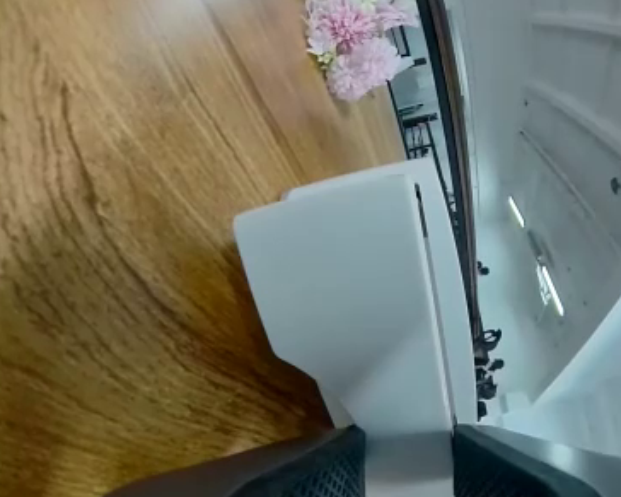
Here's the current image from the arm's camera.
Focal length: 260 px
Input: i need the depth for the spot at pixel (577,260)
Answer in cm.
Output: 255.1 cm.
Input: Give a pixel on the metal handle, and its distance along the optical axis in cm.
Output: I don't see a metal handle.
